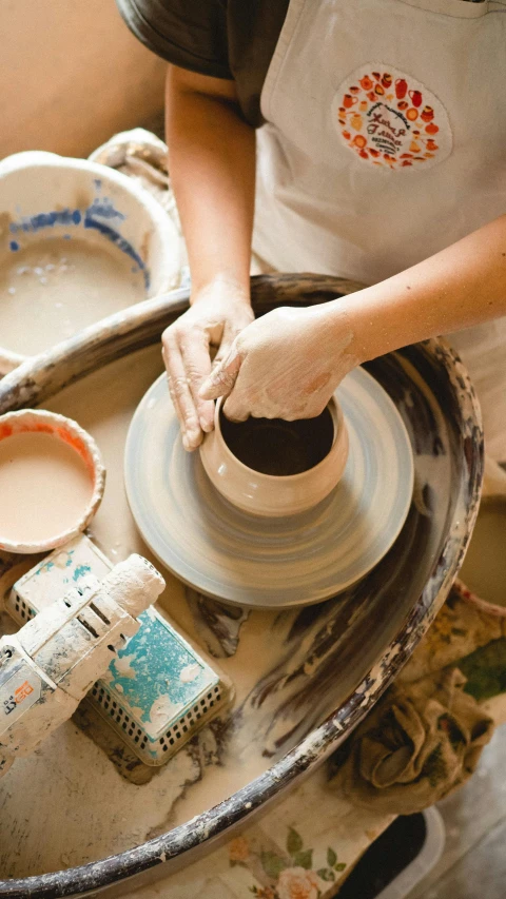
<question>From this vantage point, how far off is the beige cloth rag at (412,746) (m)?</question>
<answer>1.25</answer>
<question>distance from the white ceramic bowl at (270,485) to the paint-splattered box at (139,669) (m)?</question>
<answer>0.22</answer>
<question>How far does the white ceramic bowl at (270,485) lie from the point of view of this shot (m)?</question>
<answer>1.04</answer>
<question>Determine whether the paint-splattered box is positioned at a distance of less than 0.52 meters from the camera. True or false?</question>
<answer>False.</answer>
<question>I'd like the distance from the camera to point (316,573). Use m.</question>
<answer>1.09</answer>
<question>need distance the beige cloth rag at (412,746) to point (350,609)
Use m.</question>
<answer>0.24</answer>
